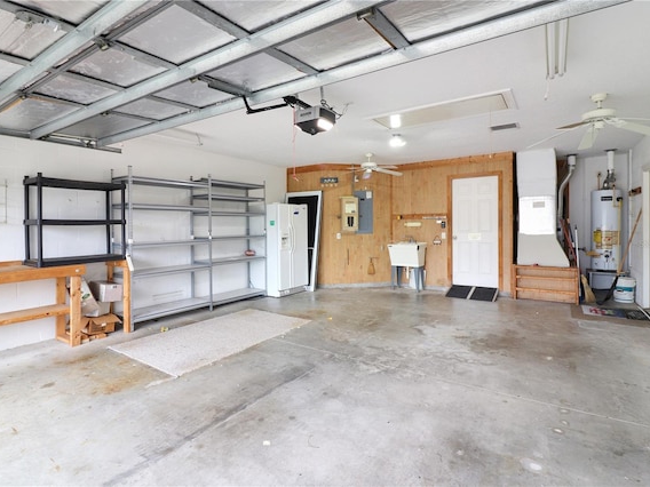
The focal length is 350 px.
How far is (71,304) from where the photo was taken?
3847 mm

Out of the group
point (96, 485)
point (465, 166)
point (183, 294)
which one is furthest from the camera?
point (465, 166)

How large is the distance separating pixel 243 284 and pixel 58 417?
14.1ft

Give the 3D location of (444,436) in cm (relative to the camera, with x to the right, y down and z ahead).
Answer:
(76, 123, 228)

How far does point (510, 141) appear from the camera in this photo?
5538 millimetres

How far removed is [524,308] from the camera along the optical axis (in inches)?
224

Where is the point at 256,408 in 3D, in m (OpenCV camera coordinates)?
(-0.50, 1.22, 2.60)

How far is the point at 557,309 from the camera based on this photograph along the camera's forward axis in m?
5.59

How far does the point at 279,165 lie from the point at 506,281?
4913 millimetres

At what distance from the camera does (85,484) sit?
5.95 ft

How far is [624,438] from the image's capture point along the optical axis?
89.4 inches

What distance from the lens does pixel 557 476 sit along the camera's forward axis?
6.33 ft

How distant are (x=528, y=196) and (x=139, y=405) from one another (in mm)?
6508

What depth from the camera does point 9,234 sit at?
3.80 m

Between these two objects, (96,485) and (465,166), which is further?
(465,166)

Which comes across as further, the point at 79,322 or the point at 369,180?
the point at 369,180

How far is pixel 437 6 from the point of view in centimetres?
174

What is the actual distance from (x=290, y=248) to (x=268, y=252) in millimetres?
414

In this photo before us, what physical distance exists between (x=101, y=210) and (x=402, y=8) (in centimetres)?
445

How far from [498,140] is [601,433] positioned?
14.0ft

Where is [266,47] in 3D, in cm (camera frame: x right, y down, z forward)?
(-32, -106, 191)

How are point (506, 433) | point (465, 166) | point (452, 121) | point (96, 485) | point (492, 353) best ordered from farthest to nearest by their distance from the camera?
point (465, 166) > point (452, 121) > point (492, 353) > point (506, 433) > point (96, 485)
